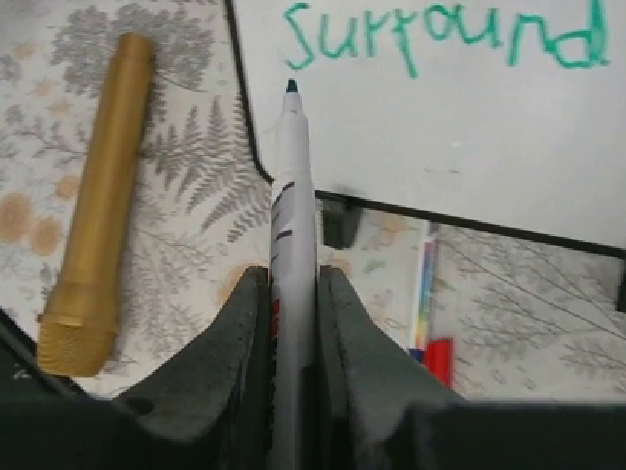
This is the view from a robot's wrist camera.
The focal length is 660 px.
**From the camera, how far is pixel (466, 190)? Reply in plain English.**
About 32.7 centimetres.

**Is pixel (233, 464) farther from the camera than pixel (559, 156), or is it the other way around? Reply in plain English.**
Farther: pixel (559, 156)

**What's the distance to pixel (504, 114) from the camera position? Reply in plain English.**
It's 29.5 centimetres away.

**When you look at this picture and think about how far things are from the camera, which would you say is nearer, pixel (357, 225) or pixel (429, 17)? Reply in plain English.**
That would be pixel (429, 17).

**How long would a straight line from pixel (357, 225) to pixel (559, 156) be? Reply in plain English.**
Somewhere around 12.5 centimetres.

